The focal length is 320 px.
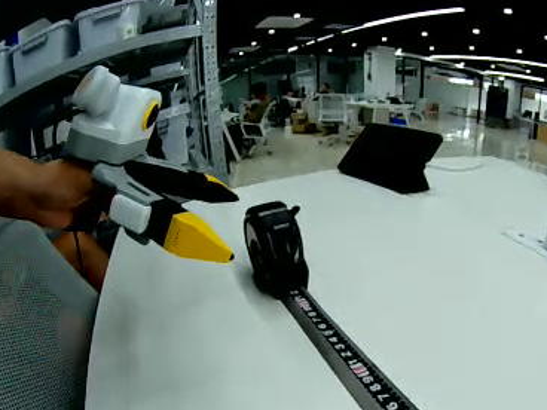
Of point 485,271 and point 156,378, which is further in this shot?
point 485,271

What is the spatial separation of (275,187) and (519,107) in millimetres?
5786

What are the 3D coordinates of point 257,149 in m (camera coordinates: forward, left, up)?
(4.960, 0.269, 0.884)

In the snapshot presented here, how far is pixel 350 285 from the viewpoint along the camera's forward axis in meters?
0.319

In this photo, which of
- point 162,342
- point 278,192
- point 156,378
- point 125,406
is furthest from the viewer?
point 278,192

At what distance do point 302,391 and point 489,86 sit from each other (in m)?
6.006

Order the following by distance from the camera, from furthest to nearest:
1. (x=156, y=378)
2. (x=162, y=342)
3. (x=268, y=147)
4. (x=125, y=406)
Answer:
(x=268, y=147), (x=162, y=342), (x=156, y=378), (x=125, y=406)

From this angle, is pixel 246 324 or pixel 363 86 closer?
pixel 246 324

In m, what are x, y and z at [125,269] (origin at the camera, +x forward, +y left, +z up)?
(0.435, 0.227, -0.082)

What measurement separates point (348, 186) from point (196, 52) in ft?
3.986

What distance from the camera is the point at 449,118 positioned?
14.943 ft

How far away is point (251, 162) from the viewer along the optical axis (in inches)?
167.23

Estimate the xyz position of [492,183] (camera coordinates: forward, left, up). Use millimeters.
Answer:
(633, -518, 80)

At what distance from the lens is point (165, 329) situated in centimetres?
29.4

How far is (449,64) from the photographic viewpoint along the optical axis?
4.686 metres

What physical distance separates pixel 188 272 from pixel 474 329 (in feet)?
1.114

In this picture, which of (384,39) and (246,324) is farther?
(384,39)

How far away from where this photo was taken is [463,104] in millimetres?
4606

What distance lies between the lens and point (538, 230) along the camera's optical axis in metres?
0.393

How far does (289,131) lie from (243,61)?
1.863 meters

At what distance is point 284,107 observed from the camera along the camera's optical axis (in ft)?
18.583

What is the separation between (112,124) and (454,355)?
335mm

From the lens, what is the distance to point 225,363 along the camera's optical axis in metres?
0.241
